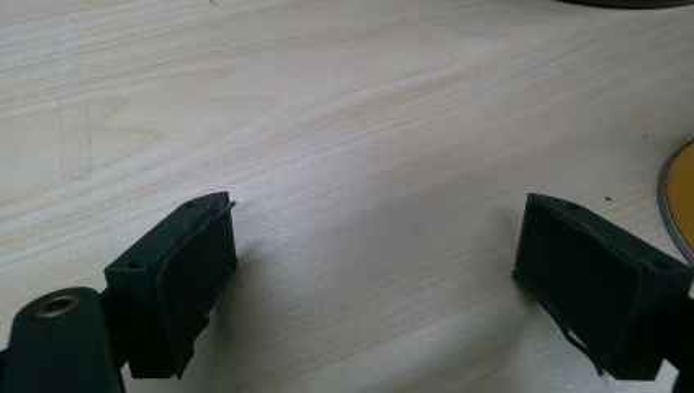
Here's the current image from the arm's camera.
true distance the surface at <370, 51> to the surface at <154, 218> (mm) = 108
range offset the surface at <370, 51> behind the surface at <198, 138> (mm) = 21
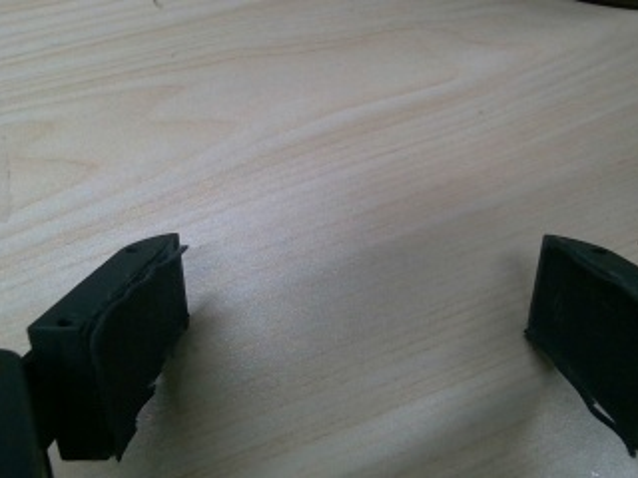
true distance the surface at <457, 218> to the surface at <230, 118> (mm) = 78
range offset the surface at <230, 118> behind the surface at <50, 265> (mm) = 23
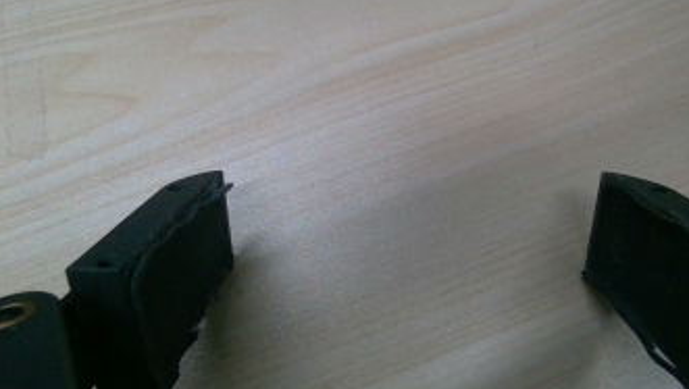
true distance the surface at <342, 46> to the surface at <600, 13> (mm) = 86
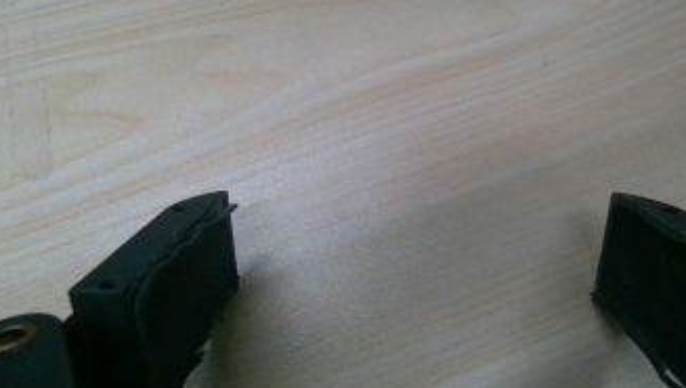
true distance the surface at <626, 254> to the surface at <674, 55> (mm) = 91
